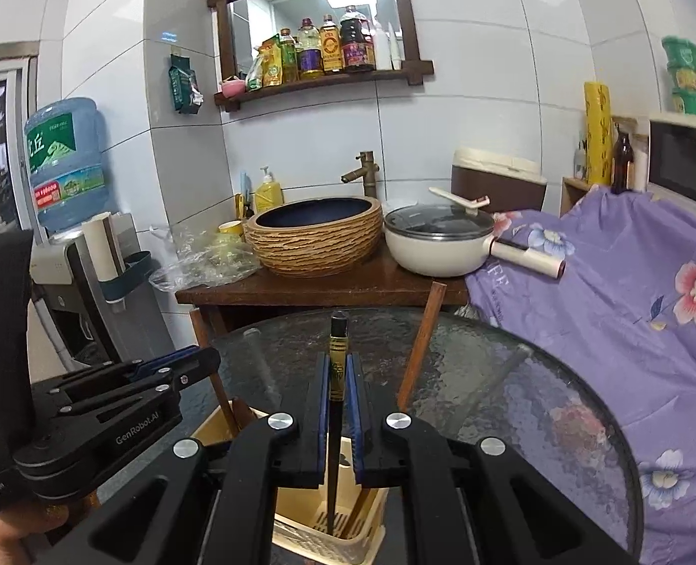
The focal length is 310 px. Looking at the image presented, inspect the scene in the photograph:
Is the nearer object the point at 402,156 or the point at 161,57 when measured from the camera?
the point at 161,57

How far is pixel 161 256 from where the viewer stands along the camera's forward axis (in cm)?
82.7

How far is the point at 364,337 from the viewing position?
0.55 m

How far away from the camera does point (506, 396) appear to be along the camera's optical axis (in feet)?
1.24

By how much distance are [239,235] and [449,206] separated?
686 millimetres

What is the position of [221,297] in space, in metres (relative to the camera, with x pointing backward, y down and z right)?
(-0.783, 0.041, -0.342)

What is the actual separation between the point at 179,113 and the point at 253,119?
0.30 metres

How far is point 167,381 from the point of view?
124mm

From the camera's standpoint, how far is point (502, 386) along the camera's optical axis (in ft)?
1.30

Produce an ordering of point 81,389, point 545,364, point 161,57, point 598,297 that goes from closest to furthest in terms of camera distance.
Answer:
point 81,389 < point 545,364 < point 598,297 < point 161,57

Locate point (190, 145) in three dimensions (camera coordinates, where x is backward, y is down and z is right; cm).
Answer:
(-84.2, -45.0, -51.2)

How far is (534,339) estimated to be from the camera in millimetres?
547

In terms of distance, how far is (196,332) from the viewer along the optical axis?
211 millimetres

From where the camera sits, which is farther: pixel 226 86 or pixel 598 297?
pixel 226 86

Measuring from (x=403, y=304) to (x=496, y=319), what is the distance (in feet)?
0.71

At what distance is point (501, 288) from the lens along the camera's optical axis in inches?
25.23

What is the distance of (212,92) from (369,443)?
124.0 cm

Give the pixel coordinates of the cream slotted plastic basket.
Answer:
(331, 533)

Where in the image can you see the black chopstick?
(337, 359)
